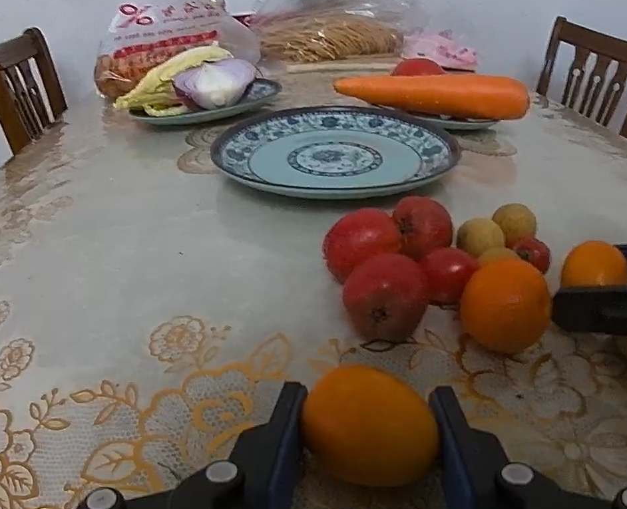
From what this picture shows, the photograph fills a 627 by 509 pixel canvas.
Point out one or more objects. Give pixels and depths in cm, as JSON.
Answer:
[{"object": "orange", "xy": [371, 426], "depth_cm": 8.8}]

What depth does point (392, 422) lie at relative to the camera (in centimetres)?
8.9

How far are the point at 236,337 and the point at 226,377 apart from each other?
0.02 m

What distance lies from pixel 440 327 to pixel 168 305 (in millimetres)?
118

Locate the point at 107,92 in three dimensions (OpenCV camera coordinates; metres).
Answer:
(-0.336, -0.263, 0.561)

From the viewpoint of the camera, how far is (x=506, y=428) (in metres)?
0.12

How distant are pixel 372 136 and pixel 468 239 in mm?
173

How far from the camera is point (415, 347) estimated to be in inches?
5.88

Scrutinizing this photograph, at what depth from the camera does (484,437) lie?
0.08 meters

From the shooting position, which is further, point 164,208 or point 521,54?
point 521,54

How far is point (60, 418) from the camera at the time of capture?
0.404ft

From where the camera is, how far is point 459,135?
0.36 metres

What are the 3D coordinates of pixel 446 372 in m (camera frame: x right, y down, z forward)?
(0.048, 0.043, 0.138)

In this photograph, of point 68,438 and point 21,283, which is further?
point 21,283

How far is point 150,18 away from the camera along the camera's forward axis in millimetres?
567

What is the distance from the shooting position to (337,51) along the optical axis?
0.67 metres

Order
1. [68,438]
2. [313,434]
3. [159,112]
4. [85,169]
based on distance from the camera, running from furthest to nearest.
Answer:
[159,112]
[85,169]
[68,438]
[313,434]

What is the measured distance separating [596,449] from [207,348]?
0.15 meters
